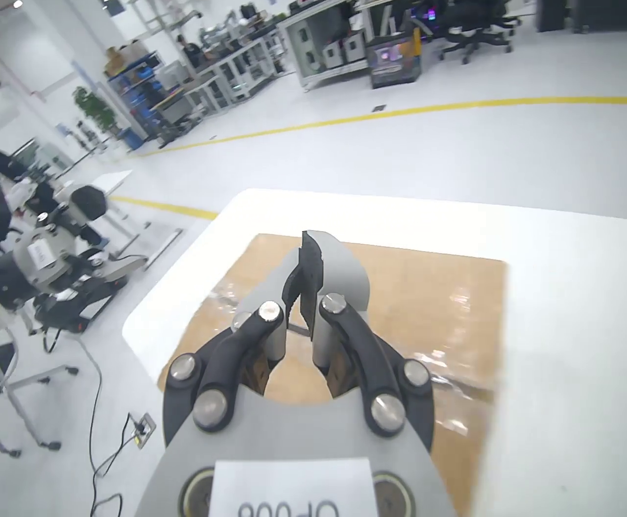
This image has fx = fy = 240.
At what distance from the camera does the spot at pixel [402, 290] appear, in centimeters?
21.8 cm.
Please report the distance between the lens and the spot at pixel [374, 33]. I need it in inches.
96.4 in.
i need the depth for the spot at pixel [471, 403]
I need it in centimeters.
14.5 cm.
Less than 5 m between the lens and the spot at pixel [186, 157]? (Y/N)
Y.
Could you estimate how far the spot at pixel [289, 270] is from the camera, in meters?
0.110 m.
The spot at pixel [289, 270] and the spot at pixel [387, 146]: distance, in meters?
1.939 m.
